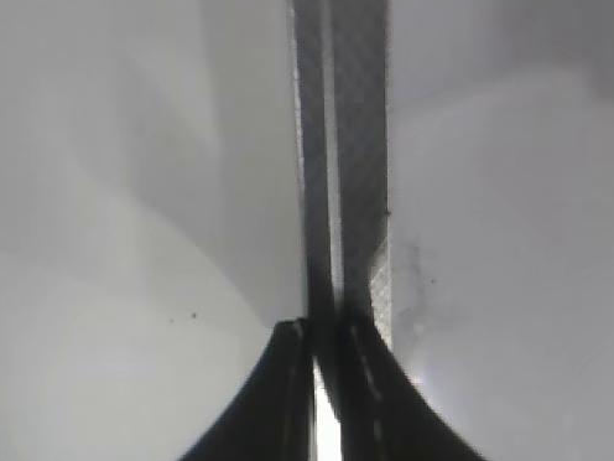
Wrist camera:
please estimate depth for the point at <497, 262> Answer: The depth is 0.167 m.
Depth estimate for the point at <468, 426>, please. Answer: I'd estimate 0.186 m.
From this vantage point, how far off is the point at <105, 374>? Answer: Its depth is about 0.182 m.
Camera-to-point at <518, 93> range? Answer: About 0.150 m from the camera.
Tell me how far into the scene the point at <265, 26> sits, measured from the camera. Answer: Roughly 0.146 m.
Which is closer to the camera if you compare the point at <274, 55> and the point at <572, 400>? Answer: It looks like the point at <274, 55> is nearer.
